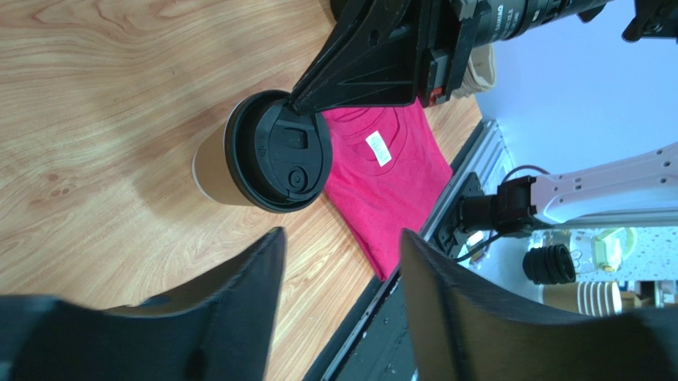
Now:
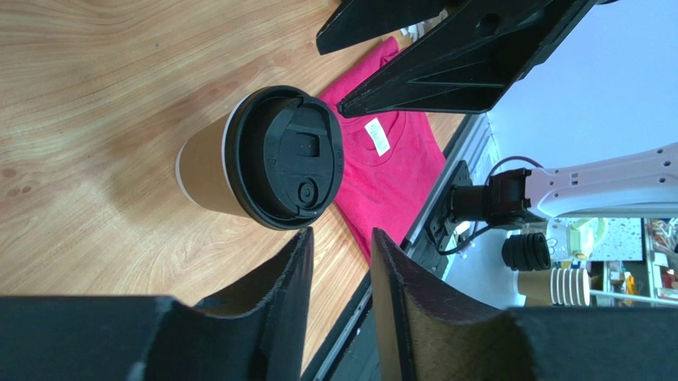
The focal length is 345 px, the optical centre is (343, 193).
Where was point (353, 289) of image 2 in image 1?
[358, 293]
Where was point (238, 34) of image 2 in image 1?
[244, 61]
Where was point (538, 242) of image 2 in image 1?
[560, 254]
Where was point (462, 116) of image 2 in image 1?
[470, 129]
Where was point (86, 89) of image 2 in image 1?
[114, 110]
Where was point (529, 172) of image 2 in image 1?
[534, 179]
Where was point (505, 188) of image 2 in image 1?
[511, 195]
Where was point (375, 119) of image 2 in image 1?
[376, 132]
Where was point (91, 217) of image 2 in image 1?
[115, 215]
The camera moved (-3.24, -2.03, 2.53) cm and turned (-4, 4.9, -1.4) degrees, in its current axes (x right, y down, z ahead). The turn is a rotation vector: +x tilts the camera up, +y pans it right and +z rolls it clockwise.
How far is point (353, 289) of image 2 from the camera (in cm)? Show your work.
Same point in image 1: (358, 293)
Lens distortion: small
Without the rotation = (358, 293) rotated by (4, -4.9, 1.4) degrees = (326, 267)
Shift in x = 326 - 353 = -27 px
Pixels from centre = 326 - 343 = -17 px
Depth = (focal length · move right - pixels from centre · move ahead) / shift = (345 · (-3.24) - (-17) · 2.53) / (-27) = (-1117.8 - (-43.01)) / (-27) = -1074.79 / (-27) = 39.8 cm
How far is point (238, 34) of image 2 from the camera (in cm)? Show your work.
Same point in image 1: (244, 61)
Lens distortion: small
Without the rotation = (244, 61) rotated by (4, -4.9, 1.4) degrees = (211, 25)
Shift in x = 211 - 238 = -27 px
Pixels from centre = 211 - 343 = -132 px
Depth = (focal length · move right - pixels from centre · move ahead) / shift = (345 · (-3.24) - (-132) · 2.53) / (-27) = (-1117.8 - (-333.96)) / (-27) = -783.84 / (-27) = 29.0 cm
